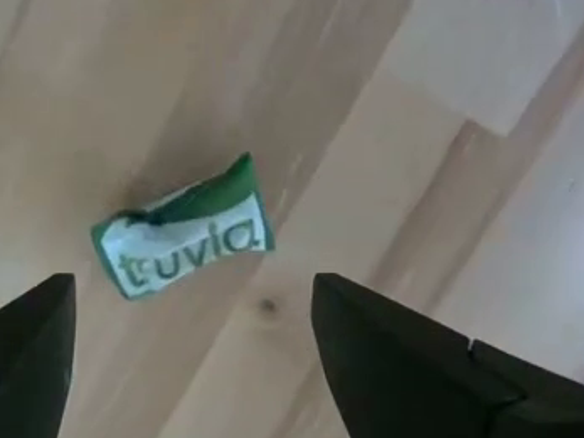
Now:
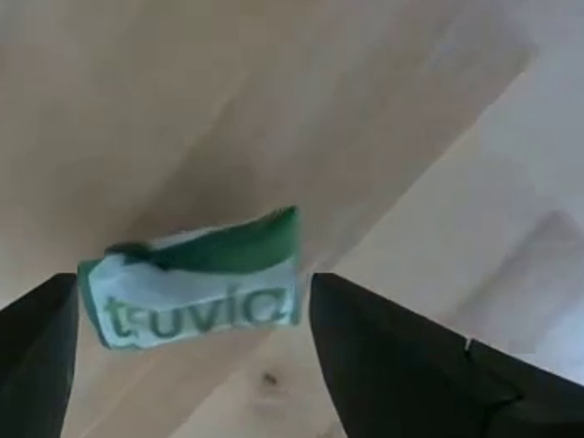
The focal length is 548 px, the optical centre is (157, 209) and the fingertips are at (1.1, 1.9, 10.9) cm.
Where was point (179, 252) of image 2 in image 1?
[167, 210]
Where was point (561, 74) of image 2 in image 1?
[438, 9]
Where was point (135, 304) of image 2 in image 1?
[142, 256]
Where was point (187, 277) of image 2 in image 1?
[177, 226]
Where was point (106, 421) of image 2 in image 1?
[143, 364]
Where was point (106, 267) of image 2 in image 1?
[114, 231]
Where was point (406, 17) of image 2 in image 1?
out of view
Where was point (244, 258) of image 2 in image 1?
[217, 202]
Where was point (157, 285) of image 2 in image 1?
[155, 238]
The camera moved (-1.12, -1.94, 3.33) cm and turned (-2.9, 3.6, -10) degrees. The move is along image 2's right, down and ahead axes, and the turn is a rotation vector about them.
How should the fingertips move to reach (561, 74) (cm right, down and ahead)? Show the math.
Match in image 1: (438, 9)
Lens distortion: small
Corrected for the turn = (438, 9) rotated by (2.9, -3.6, 10) degrees = (432, 33)
Shift in x = 432 - 561 = -129 px
Pixels from centre = 432 - 157 = 275 px
Depth = (focal length * move right - pixels from centre * move ahead) / shift = (548 * (-1.12) - 275 * 3.33) / (-129) = (-613.76 - 915.75) / (-129) = -1529.51 / (-129) = 11.9 cm
Right of the camera = (x - centre x) * depth / focal length = (561 - 157) * 11.9 / 548 = 8.8 cm
Down from the camera = (y - centre y) * depth / focal length = (74 - 209) * 11.9 / 548 = -2.9 cm
From the fingertips = (right, down, depth) - fingertips = (8.8, -2.9, 11.9) - (1.1, 1.9, 10.9) = (7.7, -4.8, 1.0) cm
Would closing now pinch that exact spot? no
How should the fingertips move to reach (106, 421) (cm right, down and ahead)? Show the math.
Match in image 1: (143, 364)
Lens distortion: small
Corrected for the turn = (143, 364) rotated by (2.9, -3.6, 10) degrees = (85, 328)
Shift in y = 328 - 421 = -93 px
Pixels from centre = 328 - 209 = 119 px
Depth = (focal length * move down - pixels from centre * move ahead) / shift = (548 * (-1.94) - 119 * 3.33) / (-93) = (-1063.12 - 396.27) / (-93) = -1459.39 / (-93) = 15.7 cm
Right of the camera = (x - centre x) * depth / focal length = (106 - 157) * 15.7 / 548 = -1.5 cm
Down from the camera = (y - centre y) * depth / focal length = (421 - 209) * 15.7 / 548 = 6.1 cm
From the fingertips = (right, down, depth) - fingertips = (-1.5, 6.1, 15.7) - (1.1, 1.9, 10.9) = (-2.6, 4.2, 4.8) cm
Would closing now pinch that exact spot? no
